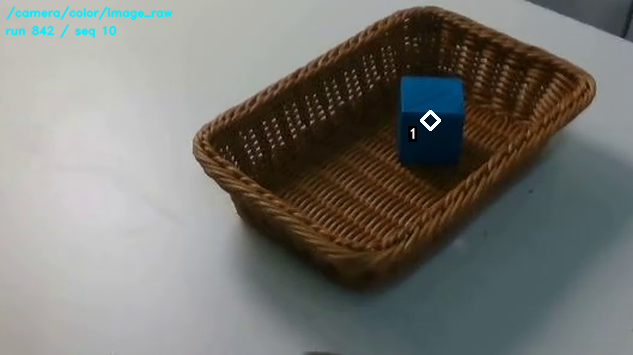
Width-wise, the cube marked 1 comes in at 5 centimeters.
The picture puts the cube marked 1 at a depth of 59 centimeters.
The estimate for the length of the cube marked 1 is 7 centimeters.
